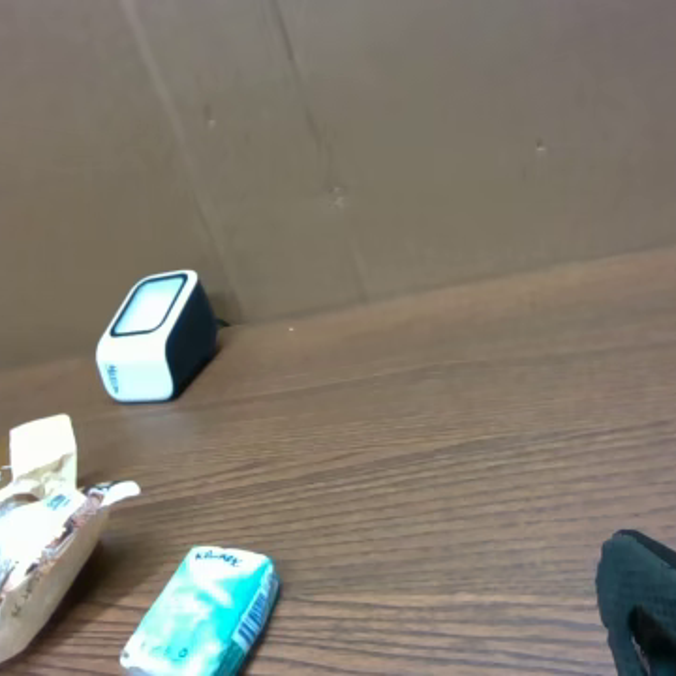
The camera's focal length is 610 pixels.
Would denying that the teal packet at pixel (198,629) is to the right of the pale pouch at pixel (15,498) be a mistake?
yes

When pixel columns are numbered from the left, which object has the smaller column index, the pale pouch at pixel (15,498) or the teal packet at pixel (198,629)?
the pale pouch

